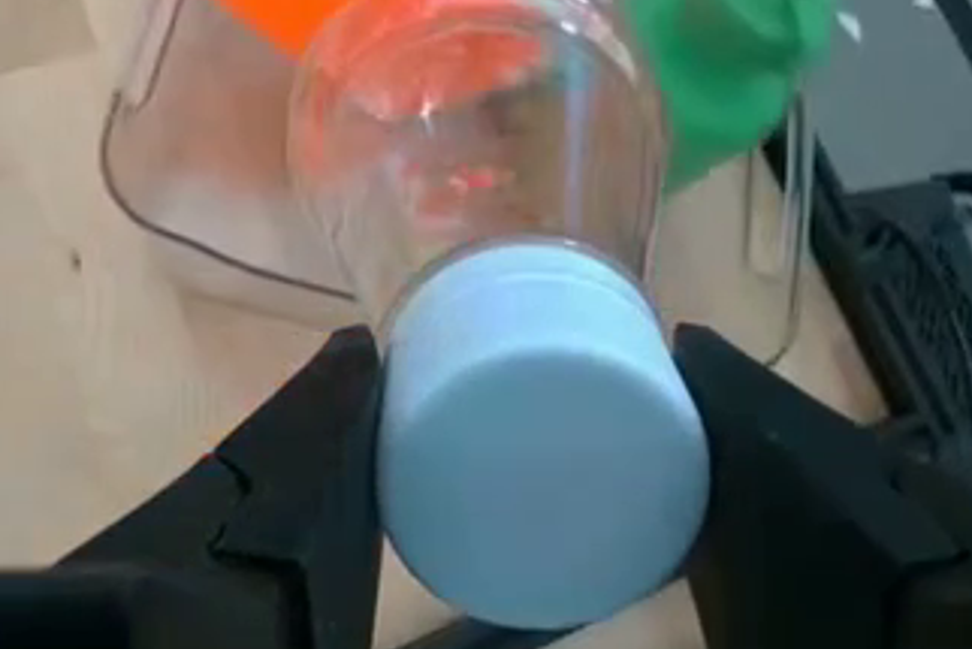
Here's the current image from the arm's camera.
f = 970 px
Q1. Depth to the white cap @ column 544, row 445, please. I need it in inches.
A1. 3.3

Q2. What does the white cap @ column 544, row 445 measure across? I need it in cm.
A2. 2.8

